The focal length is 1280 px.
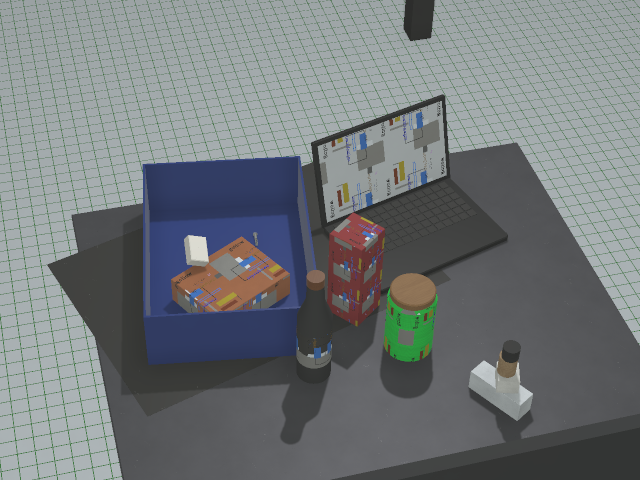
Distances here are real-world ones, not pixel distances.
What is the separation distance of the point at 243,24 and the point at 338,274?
236.4 centimetres

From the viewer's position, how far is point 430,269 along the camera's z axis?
7.825ft

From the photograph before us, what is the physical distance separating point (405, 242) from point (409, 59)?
1975 millimetres

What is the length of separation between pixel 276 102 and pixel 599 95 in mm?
1059

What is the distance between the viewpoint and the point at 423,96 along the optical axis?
4158 millimetres

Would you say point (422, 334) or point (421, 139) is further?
point (421, 139)

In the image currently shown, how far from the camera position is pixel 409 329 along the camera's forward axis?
7.116 feet

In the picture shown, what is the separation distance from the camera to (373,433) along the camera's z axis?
83.37 inches

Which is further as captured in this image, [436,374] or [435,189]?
[435,189]

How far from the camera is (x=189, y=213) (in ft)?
8.19

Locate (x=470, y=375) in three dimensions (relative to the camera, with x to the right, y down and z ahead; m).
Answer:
(0.256, 0.231, 2.173)

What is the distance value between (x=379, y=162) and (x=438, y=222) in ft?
0.54

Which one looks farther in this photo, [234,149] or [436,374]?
[234,149]

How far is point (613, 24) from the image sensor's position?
176.55 inches

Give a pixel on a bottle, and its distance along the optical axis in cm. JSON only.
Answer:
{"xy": [314, 332], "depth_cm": 210.3}

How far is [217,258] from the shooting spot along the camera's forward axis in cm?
233.1

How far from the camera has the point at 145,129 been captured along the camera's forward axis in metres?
4.00

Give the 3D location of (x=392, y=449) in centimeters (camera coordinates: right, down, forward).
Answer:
(11.9, 34.4, 209.5)
